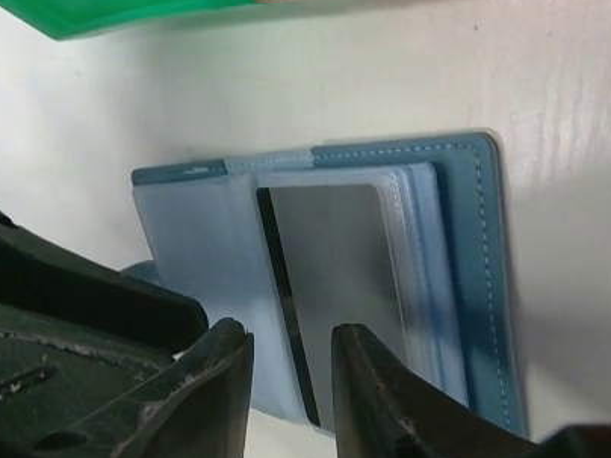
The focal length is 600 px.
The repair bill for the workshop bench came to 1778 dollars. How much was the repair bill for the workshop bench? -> The repair bill was 1778 dollars.
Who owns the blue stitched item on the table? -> Can't tell from the photo
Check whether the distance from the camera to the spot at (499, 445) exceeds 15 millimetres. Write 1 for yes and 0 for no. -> 1
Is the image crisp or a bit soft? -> A bit soft
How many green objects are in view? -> One
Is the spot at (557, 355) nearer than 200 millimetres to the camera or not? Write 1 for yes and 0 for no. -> 1
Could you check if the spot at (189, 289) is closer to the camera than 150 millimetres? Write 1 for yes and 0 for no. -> 0
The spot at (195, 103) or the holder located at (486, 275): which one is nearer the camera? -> holder located at (486, 275)
